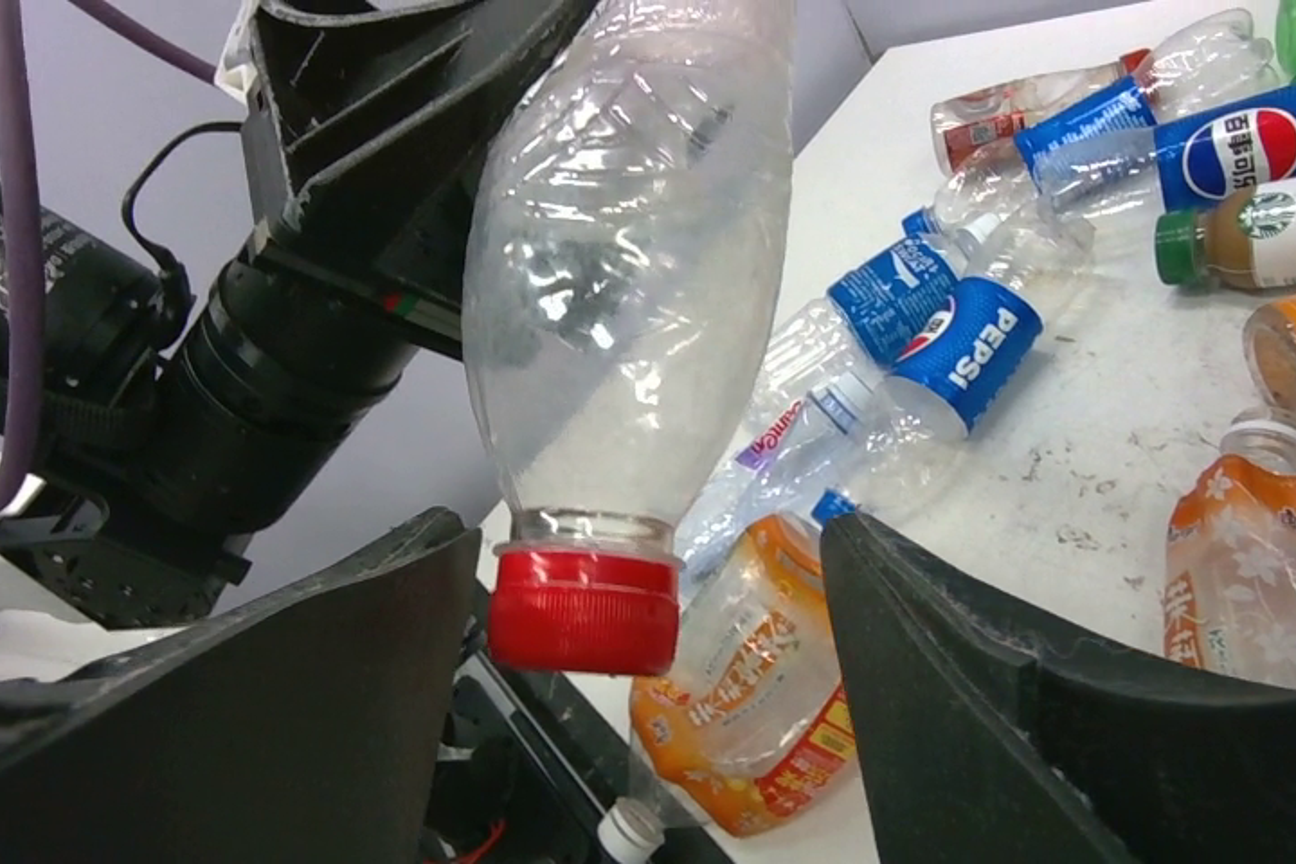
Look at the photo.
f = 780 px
Scanning the photo from top to bottom, do you reach the white cap located at (627, 827) after the bottle located at (632, 207)? -> Yes
A laser rangefinder at the camera fires one pulse that strikes both the bottle located at (632, 207) and the white cap located at (627, 827). Does the reflection off the bottle located at (632, 207) come back later? -> No
